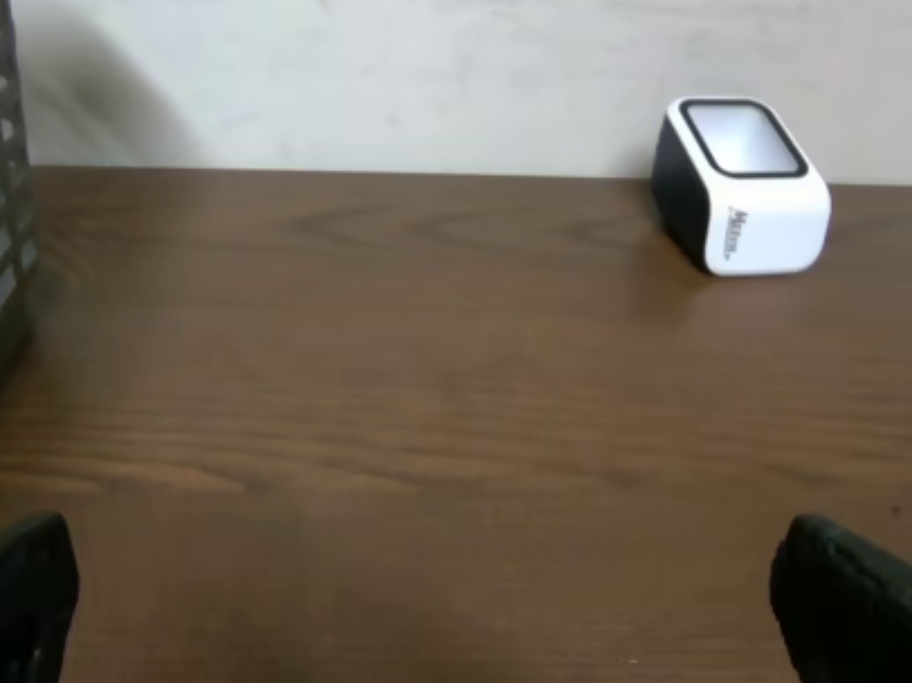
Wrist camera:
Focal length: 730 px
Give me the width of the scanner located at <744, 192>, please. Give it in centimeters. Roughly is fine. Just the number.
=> 12
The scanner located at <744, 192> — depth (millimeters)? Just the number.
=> 467
